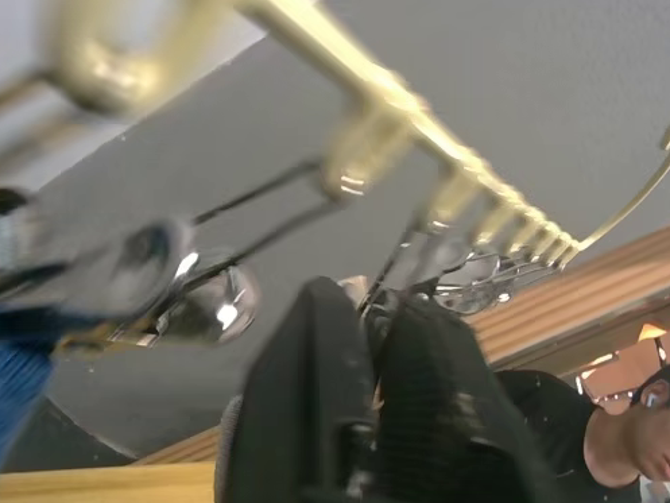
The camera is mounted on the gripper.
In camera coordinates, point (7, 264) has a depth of 10.5 cm.
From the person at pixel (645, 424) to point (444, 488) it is 98.8 cm.
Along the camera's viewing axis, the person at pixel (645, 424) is 87.8 cm out.
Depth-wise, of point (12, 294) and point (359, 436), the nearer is point (359, 436).
